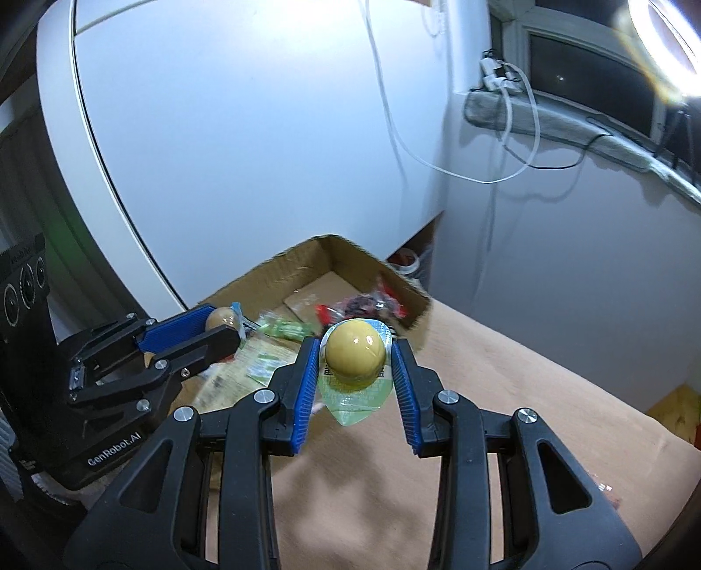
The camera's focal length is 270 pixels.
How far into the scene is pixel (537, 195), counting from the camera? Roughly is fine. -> Somewhere near 47 cm.
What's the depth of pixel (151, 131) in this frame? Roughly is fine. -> Pixel (151, 131) sits about 17 cm away.
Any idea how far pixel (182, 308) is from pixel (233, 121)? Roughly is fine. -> Roughly 21 cm in a straight line.
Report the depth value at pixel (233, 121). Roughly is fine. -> It's 22 cm away.
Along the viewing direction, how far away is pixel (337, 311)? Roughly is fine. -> 28 cm, roughly.
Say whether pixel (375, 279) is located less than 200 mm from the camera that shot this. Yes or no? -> no
